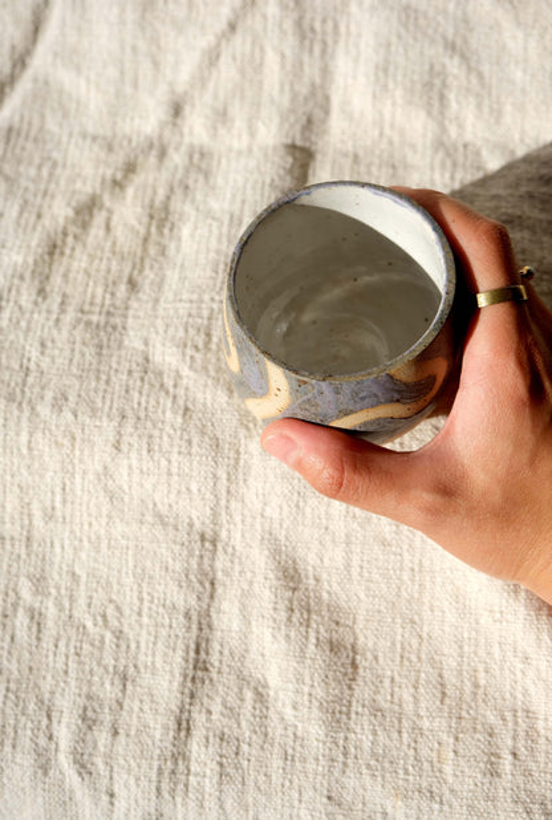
[request] So how far is the cup rim seen at x=390, y=362 from the gold ring seen at x=507, y=291?
[reply] 6.6 centimetres
[request] Let me know the depth of the cup rim seen at x=390, y=362.
[reply] 36.4 centimetres
[request] I want to know how far the spot at x=49, y=588 is from the spot at x=151, y=136.
[reply] 21.0 centimetres
[request] What depth would a depth sensor at the camera report for the gold ring seen at x=507, y=291?
[reply] 40.4 centimetres
[request] need distance the spot at x=101, y=474 to the spot at x=289, y=495
[reply] 7.8 centimetres
[request] What's the z-distance of the spot at x=101, y=474 from the camera?
[reply] 47.3 centimetres
[request] Estimate how far from the lens the spot at x=151, y=136 is.
[reply] 52.7 centimetres
[request] Is the spot at x=49, y=588 less than 100 centimetres from the camera? Write 1 for yes and 0 for no.
[reply] 1
